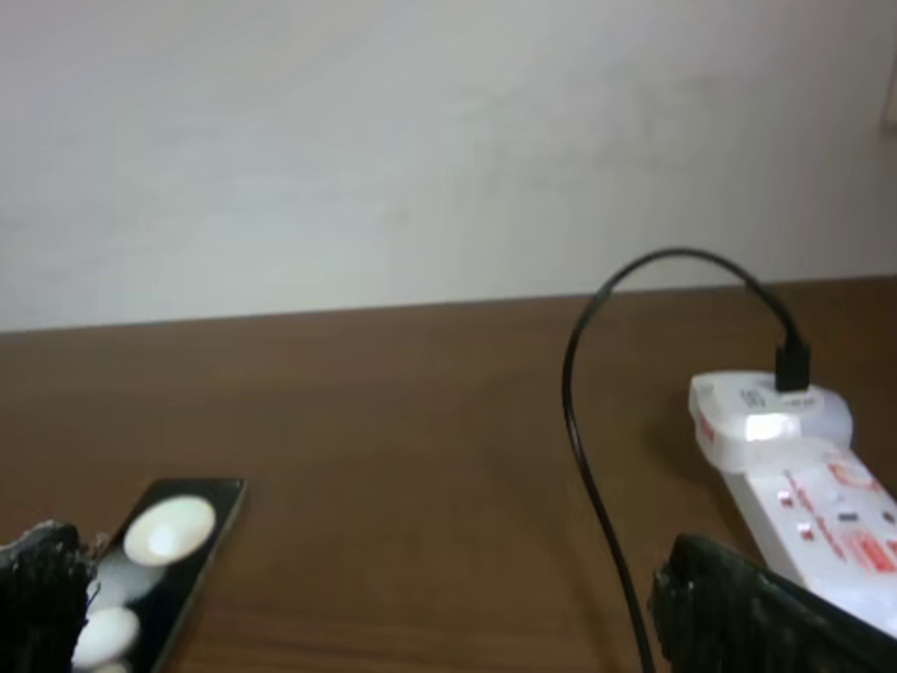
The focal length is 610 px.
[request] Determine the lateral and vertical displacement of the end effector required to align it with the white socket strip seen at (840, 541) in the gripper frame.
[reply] right by 21.5 centimetres, down by 13.3 centimetres
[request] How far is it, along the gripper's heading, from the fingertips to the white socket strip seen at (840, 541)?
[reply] ~14.6 centimetres
